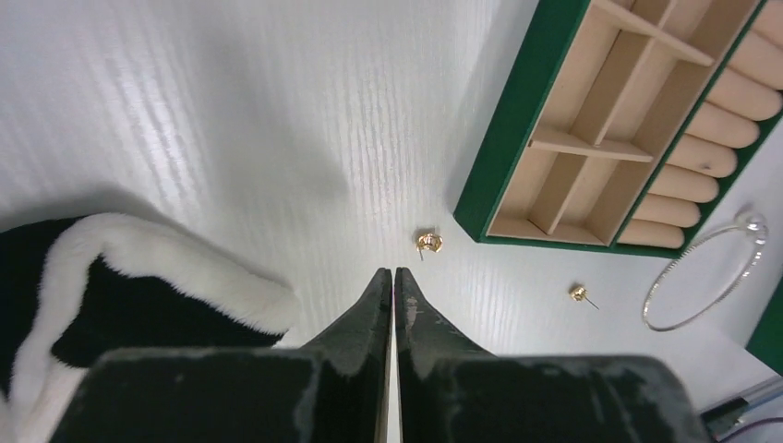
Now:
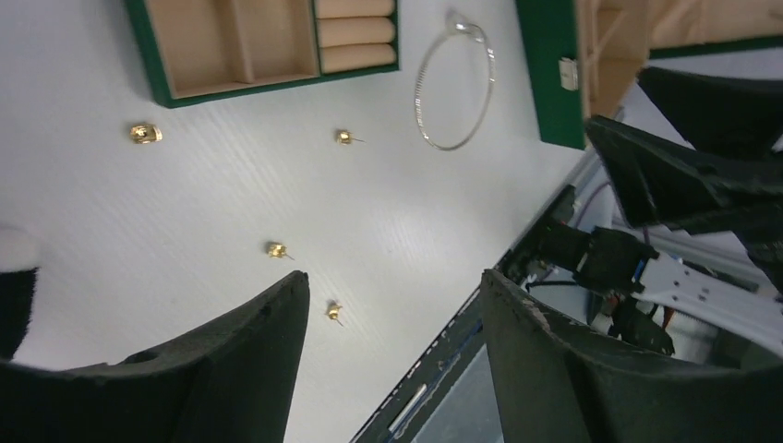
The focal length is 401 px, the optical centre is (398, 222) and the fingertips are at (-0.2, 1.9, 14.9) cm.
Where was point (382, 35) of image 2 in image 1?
[685, 220]
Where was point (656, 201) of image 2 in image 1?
out of view
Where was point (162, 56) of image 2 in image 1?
[500, 196]
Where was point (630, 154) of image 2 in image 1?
out of view
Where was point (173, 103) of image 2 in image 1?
[481, 239]
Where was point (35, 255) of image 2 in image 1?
[292, 321]
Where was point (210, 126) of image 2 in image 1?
[479, 253]
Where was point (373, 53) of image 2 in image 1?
[665, 235]
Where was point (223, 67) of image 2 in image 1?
[527, 207]
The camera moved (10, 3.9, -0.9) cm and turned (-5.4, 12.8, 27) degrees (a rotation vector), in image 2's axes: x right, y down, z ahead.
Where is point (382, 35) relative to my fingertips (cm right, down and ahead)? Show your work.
Same point in image 1: (685, 220)
Lens distortion: small
Corrected for the turn = (685, 220) rotated by (5.4, -12.8, -27) degrees = (537, 87)
Shift in x = 537 - 382 = 155 px
Pixels from centre = 537 - 398 = 139 px
Depth = (focal length * move right - pixels from centre * move ahead) / shift = (401 * 10 - 139 * (-0.9)) / 155 = (4010 - (-125.1)) / 155 = 4135.1 / 155 = 26.7 cm
Right of the camera ≈ -1.0 cm
Down from the camera ≈ -12.6 cm
Offset = (right, down, depth) - fingertips = (-1.0, -12.6, 26.7) - (-0.2, 1.9, 14.9) = (-0.8, -14.5, 11.8) cm
Between the fingers? no
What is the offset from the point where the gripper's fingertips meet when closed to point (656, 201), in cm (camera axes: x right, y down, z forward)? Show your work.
Same point in image 1: out of view, so can't triangulate
Depth ≈ 25.1 cm
Right of the camera ≈ 16.4 cm
Down from the camera ≈ -1.3 cm
Offset = (right, down, depth) - fingertips = (16.4, -1.3, 25.1) - (-0.2, 1.9, 14.9) = (16.6, -3.2, 10.2) cm
Between the fingers? no
